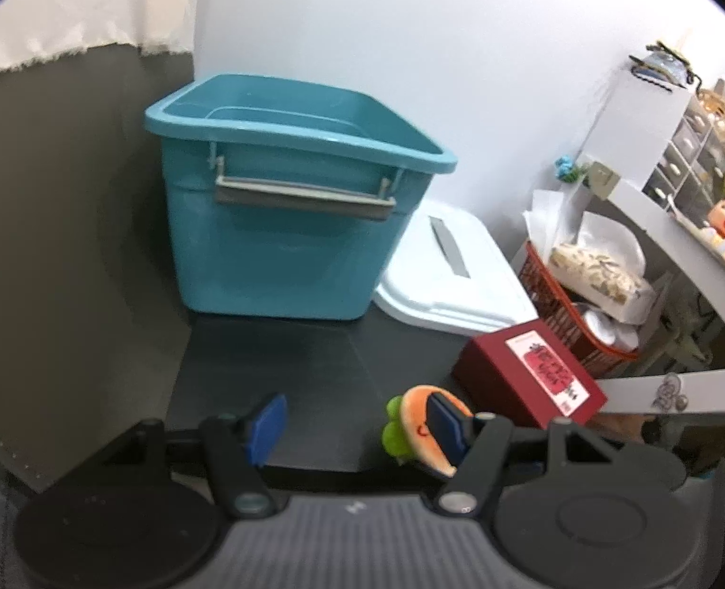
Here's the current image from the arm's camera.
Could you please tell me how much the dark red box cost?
Sorry, the photo can't tell.
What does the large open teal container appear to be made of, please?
It appears to be made of plastic.
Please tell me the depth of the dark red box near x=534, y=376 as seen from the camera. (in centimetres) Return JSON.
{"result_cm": 24.2}
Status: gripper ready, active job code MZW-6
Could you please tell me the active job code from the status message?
MZW-6
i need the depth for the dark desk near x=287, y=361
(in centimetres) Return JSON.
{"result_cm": 24.1}
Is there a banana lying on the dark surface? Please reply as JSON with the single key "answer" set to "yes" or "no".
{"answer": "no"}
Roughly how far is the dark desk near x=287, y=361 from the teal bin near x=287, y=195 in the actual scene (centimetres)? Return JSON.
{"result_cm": 12.8}
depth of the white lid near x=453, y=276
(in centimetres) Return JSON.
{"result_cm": 36.1}
